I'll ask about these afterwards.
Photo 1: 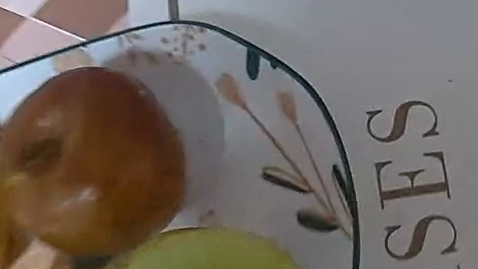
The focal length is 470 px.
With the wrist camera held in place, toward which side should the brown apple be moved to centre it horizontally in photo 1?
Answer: Right.
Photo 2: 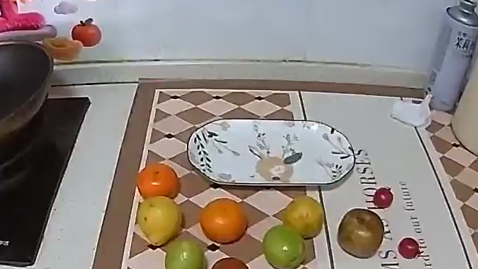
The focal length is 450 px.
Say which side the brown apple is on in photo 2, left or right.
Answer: Right.
